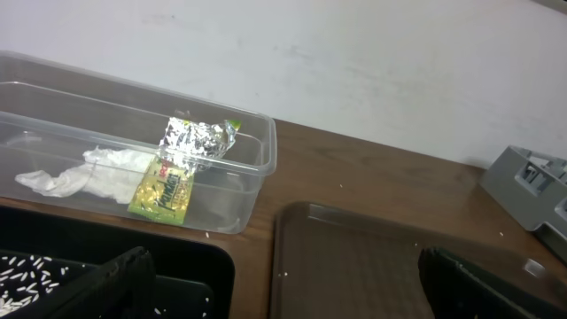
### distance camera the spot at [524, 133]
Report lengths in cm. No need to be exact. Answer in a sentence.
The spot at [524, 133] is at a depth of 69 centimeters.

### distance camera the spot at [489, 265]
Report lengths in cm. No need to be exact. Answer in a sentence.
The spot at [489, 265] is at a depth of 40 centimeters.

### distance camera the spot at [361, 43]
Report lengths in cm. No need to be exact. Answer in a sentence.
The spot at [361, 43] is at a depth of 56 centimeters.

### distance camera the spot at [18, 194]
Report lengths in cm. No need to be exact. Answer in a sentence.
The spot at [18, 194] is at a depth of 28 centimeters.

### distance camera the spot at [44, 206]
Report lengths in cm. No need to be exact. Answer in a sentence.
The spot at [44, 206] is at a depth of 28 centimeters.

